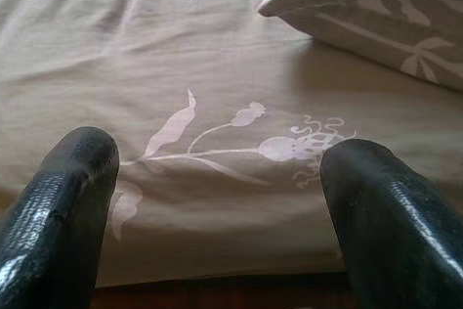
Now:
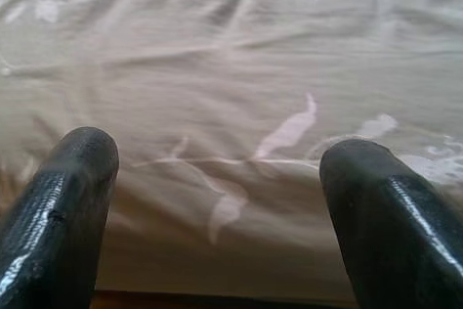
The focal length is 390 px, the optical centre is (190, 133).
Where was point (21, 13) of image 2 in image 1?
out of view
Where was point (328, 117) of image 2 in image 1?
[207, 111]
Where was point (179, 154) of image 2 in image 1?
hidden
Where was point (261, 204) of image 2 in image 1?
[155, 198]
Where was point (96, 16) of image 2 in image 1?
out of view
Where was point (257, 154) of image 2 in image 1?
[146, 154]
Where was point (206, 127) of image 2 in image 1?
hidden
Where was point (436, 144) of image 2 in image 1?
[298, 124]
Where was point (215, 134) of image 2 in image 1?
hidden
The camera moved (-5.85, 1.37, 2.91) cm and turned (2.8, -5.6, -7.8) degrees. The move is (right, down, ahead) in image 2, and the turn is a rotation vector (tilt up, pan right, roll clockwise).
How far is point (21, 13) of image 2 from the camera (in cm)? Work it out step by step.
In image 1: out of view, so can't triangulate
Depth by eye ~ 42.5 cm
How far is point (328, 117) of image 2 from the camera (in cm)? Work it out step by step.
In image 1: (207, 111)
Lens distortion: small
Without the rotation = (207, 111) rotated by (-2.8, 5.6, 7.8) degrees = (247, 135)
Shift in x = 247 - 328 = -81 px
Pixels from centre = 247 - 190 = 57 px
Depth = (focal length * move right - pixels from centre * move ahead) / shift = (390 * (-5.85) - 57 * 2.91) / (-81) = (-2281.5 - 165.87) / (-81) = -2447.37 / (-81) = 30.2 cm
